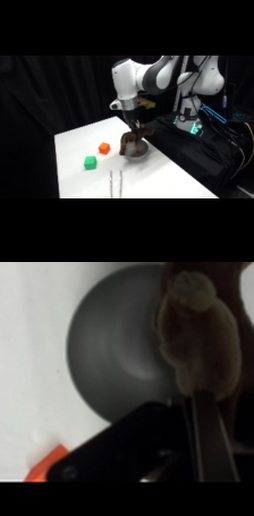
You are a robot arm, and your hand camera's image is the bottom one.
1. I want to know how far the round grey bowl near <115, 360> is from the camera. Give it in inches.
Roughly 12.5 inches
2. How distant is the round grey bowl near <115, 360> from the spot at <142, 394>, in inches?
Roughly 2.1 inches
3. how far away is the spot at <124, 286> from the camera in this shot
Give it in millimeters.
Roughly 278 millimeters
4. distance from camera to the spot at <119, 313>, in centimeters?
Roughly 30.0 centimeters
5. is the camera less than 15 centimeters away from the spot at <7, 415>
Nope
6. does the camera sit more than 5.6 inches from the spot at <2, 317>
Yep
